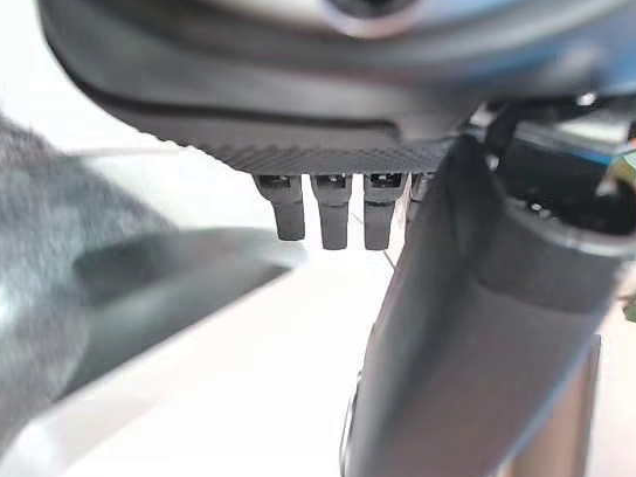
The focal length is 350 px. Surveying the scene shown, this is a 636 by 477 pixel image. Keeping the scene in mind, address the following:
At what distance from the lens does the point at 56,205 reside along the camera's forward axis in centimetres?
17.4

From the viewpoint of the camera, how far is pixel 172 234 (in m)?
0.211

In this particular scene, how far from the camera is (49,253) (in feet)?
0.557

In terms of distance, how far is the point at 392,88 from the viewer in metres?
0.051

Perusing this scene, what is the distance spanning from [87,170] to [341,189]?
0.129m

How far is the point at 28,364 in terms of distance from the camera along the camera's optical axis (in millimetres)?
161

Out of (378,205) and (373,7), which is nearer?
(373,7)

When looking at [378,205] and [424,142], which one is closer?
[424,142]

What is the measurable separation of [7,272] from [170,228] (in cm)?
7.3

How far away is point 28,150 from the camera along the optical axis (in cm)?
18.0

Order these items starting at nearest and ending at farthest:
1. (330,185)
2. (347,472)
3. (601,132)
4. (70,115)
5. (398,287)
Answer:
1. (601,132)
2. (398,287)
3. (347,472)
4. (330,185)
5. (70,115)

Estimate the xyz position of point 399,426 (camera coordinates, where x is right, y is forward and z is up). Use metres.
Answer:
(0.017, 0.069, -0.039)

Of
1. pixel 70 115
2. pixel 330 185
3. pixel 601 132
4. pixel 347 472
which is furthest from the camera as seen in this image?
pixel 70 115

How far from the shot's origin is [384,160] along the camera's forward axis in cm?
7.6

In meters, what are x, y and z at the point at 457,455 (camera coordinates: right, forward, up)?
(0.029, 0.069, -0.046)

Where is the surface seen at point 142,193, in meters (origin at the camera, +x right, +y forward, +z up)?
(-0.094, 0.201, 0.024)

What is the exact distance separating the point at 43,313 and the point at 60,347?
0.017m

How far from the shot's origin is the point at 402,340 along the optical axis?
0.063m

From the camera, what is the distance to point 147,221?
0.662ft

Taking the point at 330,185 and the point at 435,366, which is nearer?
the point at 435,366

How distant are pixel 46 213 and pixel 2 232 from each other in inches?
0.68
